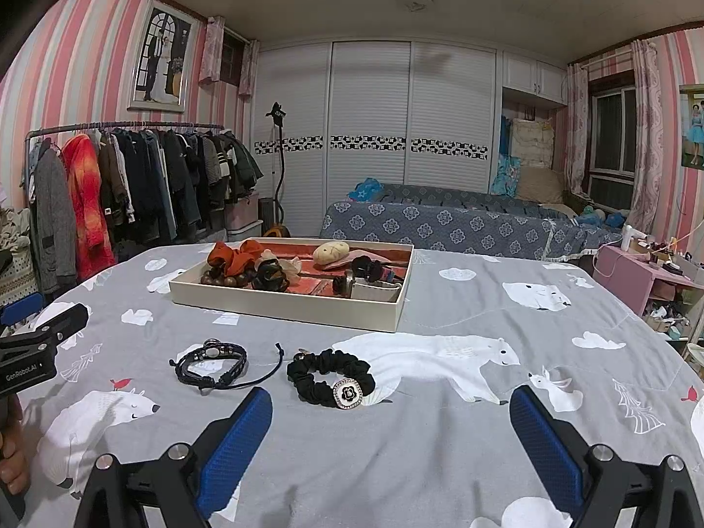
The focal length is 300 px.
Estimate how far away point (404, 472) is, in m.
0.164
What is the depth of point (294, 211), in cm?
342.3
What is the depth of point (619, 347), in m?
0.282
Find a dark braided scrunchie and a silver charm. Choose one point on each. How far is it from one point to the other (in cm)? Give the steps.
Dark braided scrunchie: at (313, 391), depth ≈ 21.7 cm
Silver charm: at (348, 396), depth ≈ 21.7 cm
Difference in the image plane ≈ 2.7 cm
Depth difference = 21.7 − 21.7 = 0.0 cm
Distance = √(difference in the image plane² + depth difference²) = √(2.7² + 0.0²) = 2.7 cm
